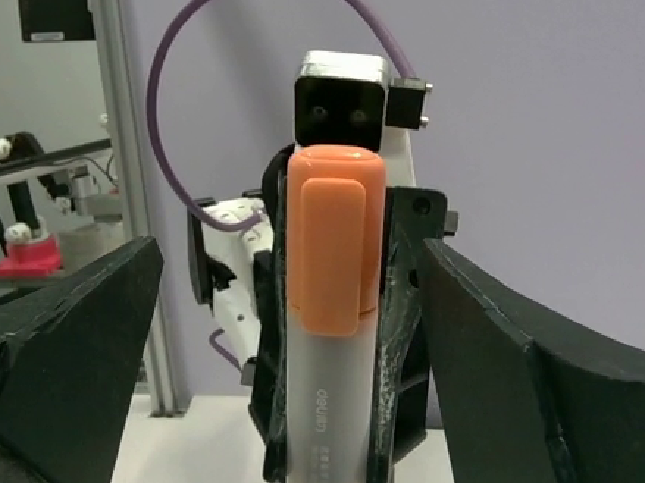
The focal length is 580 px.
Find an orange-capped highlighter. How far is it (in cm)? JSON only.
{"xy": [335, 188], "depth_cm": 14.1}
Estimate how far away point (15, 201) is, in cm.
153.7
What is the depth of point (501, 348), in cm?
8.4
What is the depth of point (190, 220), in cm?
59.4
